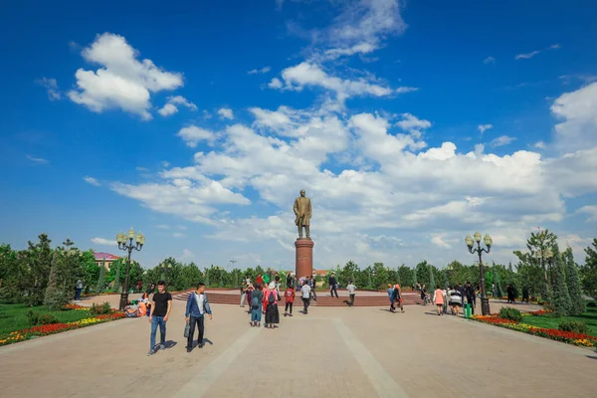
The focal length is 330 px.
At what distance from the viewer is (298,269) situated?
27.5 metres

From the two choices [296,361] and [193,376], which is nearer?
[193,376]

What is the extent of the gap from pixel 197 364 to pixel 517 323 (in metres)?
13.2

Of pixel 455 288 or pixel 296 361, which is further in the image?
pixel 455 288

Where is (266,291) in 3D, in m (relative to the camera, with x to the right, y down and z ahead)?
(-1.36, 3.87, 13.86)

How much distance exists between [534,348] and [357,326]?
19.6 feet

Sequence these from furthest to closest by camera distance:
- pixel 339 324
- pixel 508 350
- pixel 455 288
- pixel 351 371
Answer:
pixel 455 288 > pixel 339 324 > pixel 508 350 > pixel 351 371

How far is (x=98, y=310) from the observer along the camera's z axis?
52.8 ft

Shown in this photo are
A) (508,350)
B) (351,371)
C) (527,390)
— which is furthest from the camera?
(508,350)

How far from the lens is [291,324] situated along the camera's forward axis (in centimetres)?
1387

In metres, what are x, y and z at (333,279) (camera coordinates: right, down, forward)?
(2.59, 5.88, 24.22)

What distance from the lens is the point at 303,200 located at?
29750 mm

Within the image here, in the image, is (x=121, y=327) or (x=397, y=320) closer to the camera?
(x=121, y=327)

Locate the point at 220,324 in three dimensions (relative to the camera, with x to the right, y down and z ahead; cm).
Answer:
(-325, 523, 1371)

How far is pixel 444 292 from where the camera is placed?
2081cm

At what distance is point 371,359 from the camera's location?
802 cm

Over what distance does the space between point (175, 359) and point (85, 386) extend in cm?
217

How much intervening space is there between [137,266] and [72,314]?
35999 mm

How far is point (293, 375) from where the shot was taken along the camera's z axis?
6723 millimetres

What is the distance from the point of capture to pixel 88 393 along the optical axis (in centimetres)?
568

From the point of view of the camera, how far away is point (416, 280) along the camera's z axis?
46.3m

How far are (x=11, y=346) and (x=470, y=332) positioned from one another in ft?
48.7

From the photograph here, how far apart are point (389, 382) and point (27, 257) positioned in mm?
27322
